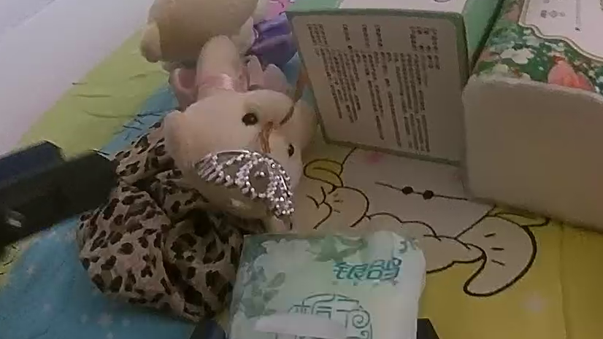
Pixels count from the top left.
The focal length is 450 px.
<question>Hit the bear sideways toward the nearest side edge of the frame. Which way is that, left or right?
A. right
B. left</question>
<answer>B</answer>
<question>If this image were split down the middle into two tiles, which tile would lack the bear, left or right?
A. right
B. left</question>
<answer>A</answer>
